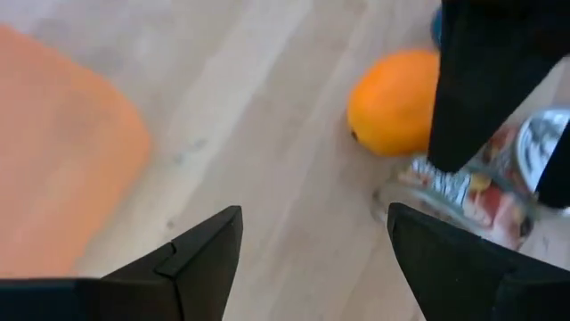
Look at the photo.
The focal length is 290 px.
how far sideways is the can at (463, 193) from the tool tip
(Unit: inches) Approximately 3.1 in to the right.
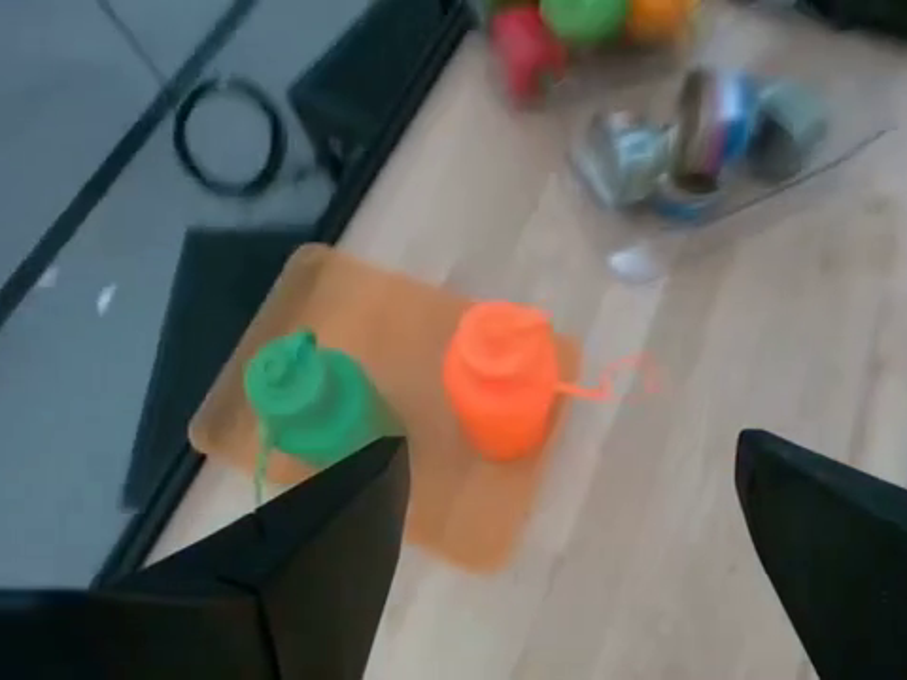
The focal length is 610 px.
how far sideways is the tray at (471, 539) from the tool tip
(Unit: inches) Approximately 1.7 in to the left.
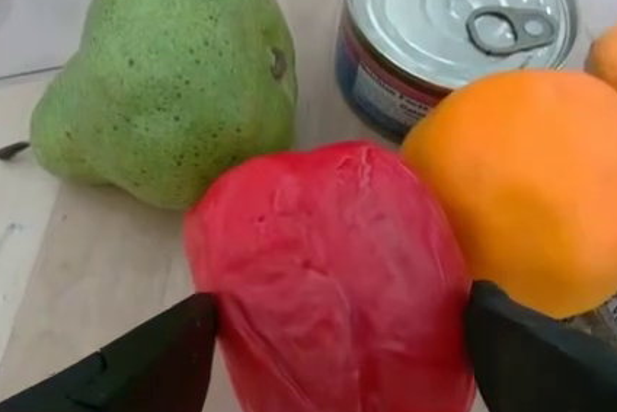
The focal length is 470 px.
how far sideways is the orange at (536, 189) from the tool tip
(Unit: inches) Approximately 1.8 in to the right.
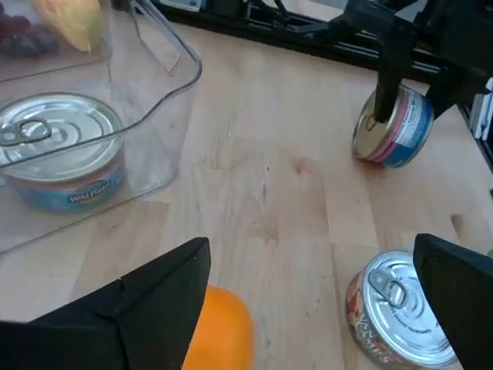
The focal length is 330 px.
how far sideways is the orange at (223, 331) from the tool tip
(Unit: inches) Approximately 1.5 in to the left.
